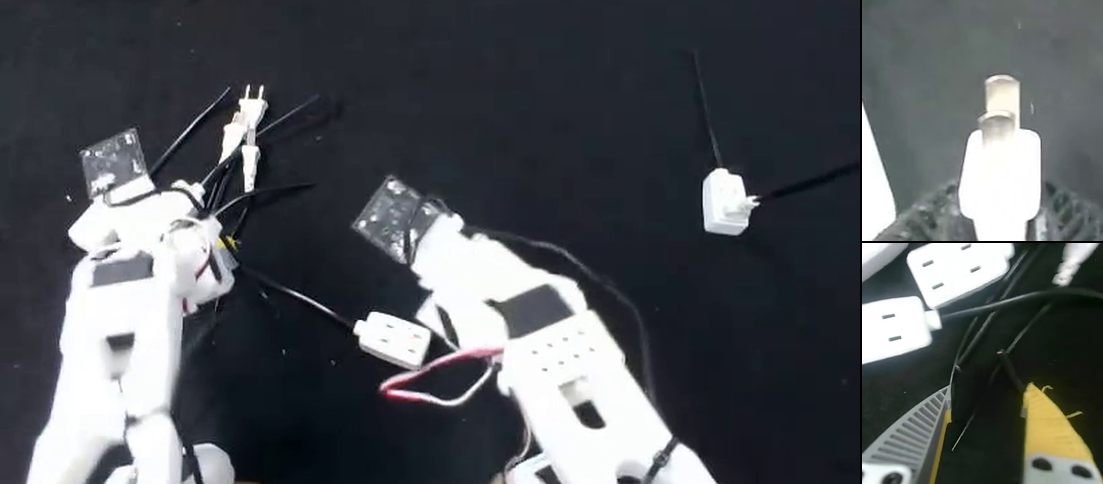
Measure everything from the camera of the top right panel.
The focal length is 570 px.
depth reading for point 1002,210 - 11.4 cm
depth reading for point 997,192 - 11.3 cm
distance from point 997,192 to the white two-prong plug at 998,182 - 0.2 cm
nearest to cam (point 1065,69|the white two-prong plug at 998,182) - The white two-prong plug at 998,182
